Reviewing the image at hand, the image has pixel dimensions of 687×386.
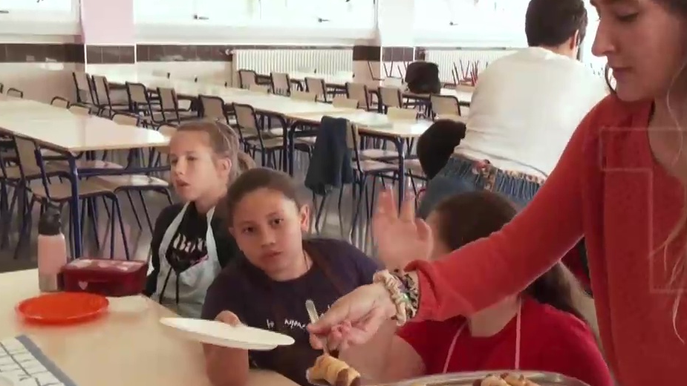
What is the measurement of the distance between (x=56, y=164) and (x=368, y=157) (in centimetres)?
203

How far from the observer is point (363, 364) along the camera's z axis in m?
1.74

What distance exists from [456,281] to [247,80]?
8.87 metres

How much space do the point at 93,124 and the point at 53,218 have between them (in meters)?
3.67

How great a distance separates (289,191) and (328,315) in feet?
2.54

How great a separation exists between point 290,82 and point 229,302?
7865 millimetres

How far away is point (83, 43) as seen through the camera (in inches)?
380

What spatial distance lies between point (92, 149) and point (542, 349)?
3854mm

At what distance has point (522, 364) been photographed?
157 centimetres

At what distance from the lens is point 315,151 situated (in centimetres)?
565

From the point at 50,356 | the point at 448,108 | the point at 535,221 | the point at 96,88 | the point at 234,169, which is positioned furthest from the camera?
the point at 96,88

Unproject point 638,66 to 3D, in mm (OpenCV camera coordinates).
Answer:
(360, -155, 1096)

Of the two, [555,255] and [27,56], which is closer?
[555,255]

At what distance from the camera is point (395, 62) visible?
11790mm

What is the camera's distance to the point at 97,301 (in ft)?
7.40

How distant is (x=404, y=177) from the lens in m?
6.11

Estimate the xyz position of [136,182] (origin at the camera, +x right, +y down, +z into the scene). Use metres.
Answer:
(-1.19, -0.06, 5.42)

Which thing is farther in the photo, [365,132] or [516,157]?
[365,132]

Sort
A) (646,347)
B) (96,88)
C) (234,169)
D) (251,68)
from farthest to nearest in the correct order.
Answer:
(251,68) → (96,88) → (234,169) → (646,347)

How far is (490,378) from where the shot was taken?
1.27 meters

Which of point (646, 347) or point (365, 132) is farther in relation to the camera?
point (365, 132)

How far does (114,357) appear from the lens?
1.95 m

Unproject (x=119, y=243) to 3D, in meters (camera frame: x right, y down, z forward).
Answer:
(-1.35, 0.31, 5.67)
